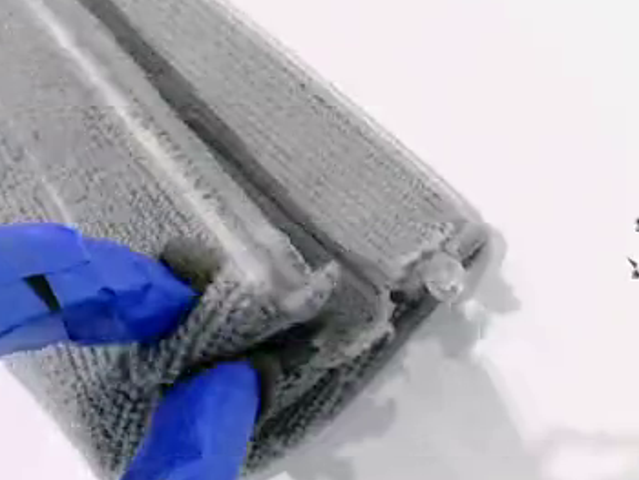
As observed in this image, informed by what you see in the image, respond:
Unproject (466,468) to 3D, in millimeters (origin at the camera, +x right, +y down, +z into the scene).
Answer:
(31, 48, 172)

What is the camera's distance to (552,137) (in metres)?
0.15

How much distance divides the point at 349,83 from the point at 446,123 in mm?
23

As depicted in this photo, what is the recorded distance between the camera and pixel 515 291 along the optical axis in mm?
162

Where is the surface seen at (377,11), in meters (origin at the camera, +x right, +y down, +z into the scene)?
(0.011, -0.045, 0.166)

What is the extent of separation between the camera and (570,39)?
151 mm

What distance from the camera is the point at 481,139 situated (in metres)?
0.16

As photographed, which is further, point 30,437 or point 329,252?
point 30,437

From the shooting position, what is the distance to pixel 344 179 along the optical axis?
153mm

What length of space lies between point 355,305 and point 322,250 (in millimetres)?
12

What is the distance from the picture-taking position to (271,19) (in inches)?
7.03

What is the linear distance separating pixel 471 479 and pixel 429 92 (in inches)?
3.16

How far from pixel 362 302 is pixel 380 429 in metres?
0.04

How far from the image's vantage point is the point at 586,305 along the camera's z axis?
0.15 metres

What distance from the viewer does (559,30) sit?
15.1cm

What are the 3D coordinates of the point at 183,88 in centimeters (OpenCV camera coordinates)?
(-2.6, -2.9, 16.0)

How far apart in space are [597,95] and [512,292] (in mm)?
40

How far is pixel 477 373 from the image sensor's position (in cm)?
16.8

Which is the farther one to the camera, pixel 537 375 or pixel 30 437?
pixel 30 437

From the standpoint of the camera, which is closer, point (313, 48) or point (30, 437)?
point (313, 48)

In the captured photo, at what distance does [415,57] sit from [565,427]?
7.8 cm
